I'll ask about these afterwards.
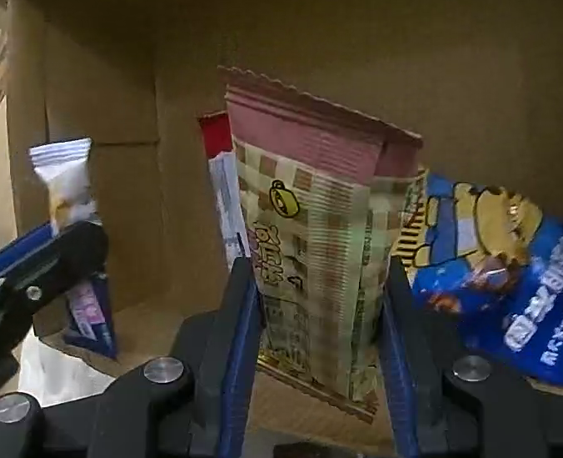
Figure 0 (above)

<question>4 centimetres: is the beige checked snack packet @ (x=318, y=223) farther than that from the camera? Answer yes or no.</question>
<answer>Yes</answer>
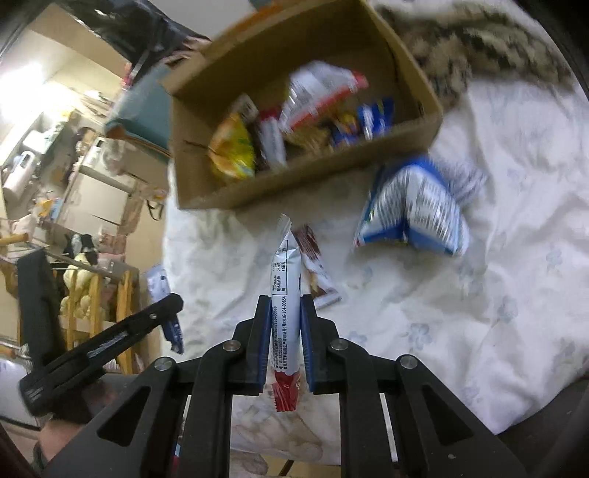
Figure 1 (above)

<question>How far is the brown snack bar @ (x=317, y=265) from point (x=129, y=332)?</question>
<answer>Roughly 17 centimetres</answer>
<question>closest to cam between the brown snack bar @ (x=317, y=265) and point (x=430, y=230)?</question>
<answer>Point (x=430, y=230)</answer>
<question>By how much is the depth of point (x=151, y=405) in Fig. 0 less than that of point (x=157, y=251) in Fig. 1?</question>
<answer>134 centimetres</answer>
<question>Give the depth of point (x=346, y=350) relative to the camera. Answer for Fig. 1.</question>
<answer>Roughly 7 centimetres</answer>
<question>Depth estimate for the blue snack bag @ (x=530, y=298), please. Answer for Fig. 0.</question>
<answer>Roughly 16 centimetres</answer>
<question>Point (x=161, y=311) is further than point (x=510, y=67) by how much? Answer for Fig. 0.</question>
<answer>Roughly 10 centimetres</answer>
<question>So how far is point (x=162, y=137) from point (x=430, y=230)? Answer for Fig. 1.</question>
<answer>Roughly 66 centimetres</answer>
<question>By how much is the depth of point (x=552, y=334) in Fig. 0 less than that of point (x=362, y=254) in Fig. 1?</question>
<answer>5 centimetres</answer>
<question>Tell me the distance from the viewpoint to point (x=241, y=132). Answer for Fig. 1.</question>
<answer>Roughly 24 centimetres</answer>
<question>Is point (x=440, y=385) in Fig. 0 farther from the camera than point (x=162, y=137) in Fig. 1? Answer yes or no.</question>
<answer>No</answer>
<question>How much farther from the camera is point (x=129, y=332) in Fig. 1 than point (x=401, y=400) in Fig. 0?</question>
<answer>4 centimetres</answer>
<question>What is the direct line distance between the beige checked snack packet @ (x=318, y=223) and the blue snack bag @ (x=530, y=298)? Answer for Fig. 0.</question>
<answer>Roughly 11 centimetres</answer>
